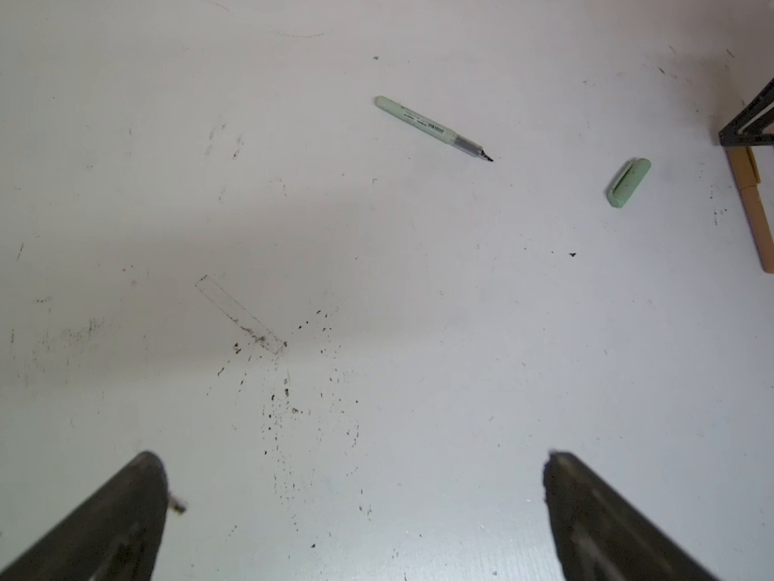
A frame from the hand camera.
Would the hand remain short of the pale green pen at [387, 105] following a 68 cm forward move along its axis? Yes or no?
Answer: No
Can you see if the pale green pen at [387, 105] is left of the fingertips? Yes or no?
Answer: No
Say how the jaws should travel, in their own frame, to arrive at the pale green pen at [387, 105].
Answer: Right: 2.9 cm, up: 4.1 cm, forward: 32.7 cm
